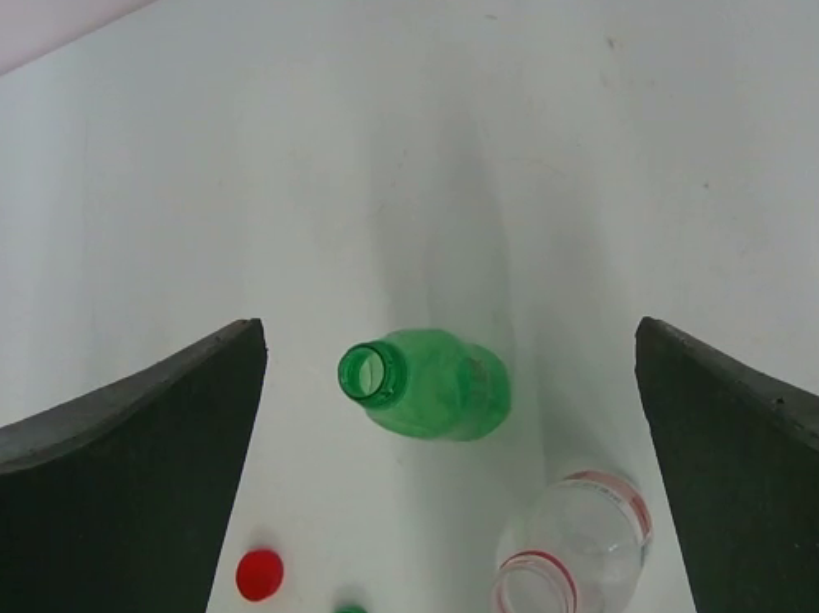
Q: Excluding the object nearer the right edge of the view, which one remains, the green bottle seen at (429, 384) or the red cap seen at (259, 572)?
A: the red cap
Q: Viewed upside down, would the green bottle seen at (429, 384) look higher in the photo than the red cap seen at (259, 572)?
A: no
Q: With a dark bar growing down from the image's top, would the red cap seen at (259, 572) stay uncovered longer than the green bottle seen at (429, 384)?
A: yes
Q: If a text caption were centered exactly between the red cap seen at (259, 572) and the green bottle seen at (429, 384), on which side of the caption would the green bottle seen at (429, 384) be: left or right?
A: right
